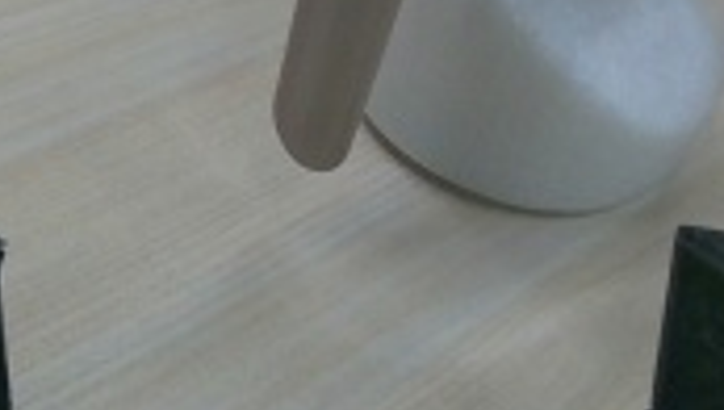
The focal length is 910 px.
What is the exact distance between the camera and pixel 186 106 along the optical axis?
195 millimetres

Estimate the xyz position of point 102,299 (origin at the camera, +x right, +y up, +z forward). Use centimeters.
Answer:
(-4.6, -1.7, 15.8)

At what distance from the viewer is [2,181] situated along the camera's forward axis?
0.555 ft

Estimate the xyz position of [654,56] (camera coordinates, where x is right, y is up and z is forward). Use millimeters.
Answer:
(50, 26, 164)

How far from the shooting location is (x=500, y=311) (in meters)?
0.179

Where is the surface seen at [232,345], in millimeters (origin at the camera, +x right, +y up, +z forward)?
(-23, -25, 159)

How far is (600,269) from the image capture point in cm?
19.3

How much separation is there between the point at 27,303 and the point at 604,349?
0.354ft

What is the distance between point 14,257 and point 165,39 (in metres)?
0.070

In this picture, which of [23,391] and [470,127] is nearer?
[23,391]

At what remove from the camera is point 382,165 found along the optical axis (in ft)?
0.648

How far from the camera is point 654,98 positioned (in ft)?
0.572

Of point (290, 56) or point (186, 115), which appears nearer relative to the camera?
point (290, 56)

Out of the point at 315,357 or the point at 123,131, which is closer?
the point at 315,357

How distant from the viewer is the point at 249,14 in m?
0.220

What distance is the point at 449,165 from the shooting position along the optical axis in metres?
0.190

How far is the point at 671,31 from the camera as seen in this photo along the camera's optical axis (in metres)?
0.160

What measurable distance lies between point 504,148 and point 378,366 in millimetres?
51

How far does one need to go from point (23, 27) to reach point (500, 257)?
11.6 cm

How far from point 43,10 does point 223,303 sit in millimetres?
89

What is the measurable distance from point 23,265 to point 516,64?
0.315 ft
